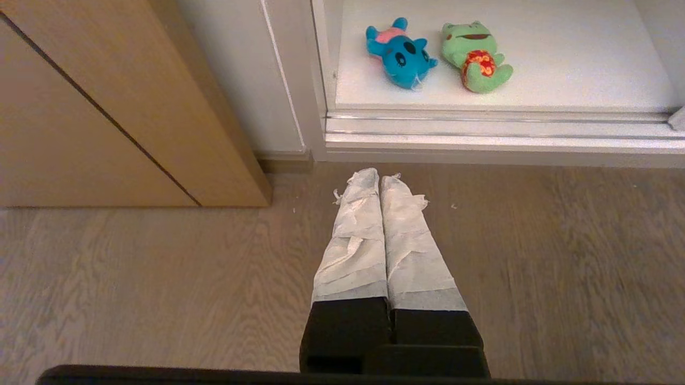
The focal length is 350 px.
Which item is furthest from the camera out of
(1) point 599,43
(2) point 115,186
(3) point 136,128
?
(1) point 599,43

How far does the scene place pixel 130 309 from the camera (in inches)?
28.71

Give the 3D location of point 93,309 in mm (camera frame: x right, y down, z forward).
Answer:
(-527, 241, 733)

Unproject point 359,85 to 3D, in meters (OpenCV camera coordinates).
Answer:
(0.042, -0.270, 0.851)

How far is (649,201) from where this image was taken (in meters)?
0.77

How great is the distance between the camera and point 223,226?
795 mm

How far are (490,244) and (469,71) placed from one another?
1.271 ft

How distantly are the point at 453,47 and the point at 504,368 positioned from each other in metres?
0.68

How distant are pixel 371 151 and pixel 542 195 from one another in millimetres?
406

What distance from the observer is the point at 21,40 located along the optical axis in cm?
38.4

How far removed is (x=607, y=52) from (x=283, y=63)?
822 mm

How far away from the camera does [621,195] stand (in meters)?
0.78

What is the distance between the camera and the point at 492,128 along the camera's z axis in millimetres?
792

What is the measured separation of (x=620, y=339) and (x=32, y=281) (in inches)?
48.27

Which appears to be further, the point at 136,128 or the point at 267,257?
the point at 267,257

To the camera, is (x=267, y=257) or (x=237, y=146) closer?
(x=237, y=146)

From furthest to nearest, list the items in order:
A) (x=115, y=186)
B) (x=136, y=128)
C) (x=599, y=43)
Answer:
(x=599, y=43), (x=115, y=186), (x=136, y=128)

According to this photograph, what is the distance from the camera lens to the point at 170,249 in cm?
77.9

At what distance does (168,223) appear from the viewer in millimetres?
806

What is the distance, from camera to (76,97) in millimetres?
464

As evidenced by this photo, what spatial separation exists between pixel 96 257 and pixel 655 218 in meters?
1.25

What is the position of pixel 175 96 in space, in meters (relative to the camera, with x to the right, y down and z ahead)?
(-0.219, -0.132, 0.457)

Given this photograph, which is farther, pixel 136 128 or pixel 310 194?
pixel 310 194
